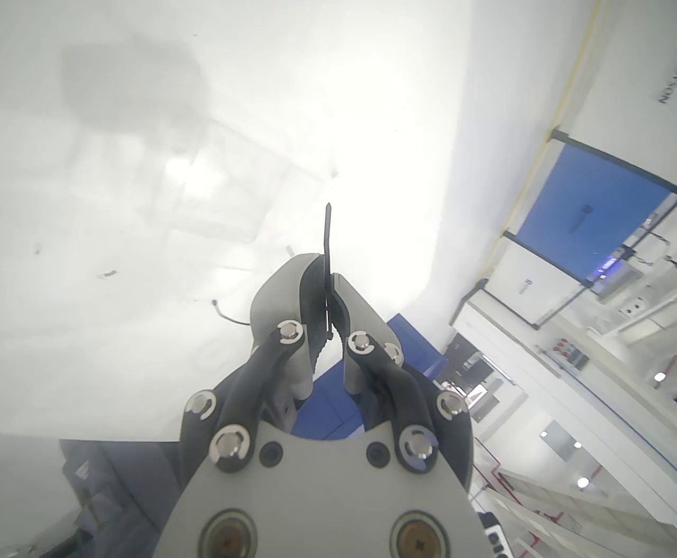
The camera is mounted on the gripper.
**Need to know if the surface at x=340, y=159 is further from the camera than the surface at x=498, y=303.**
nope

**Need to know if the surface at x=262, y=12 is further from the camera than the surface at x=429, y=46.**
nope

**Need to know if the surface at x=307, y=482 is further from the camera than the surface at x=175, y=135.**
nope

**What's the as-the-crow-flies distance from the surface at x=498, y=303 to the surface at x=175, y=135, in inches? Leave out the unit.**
187.6

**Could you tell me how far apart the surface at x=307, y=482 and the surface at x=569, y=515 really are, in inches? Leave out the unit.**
357.8

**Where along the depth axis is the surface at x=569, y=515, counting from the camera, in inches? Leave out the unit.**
194.9

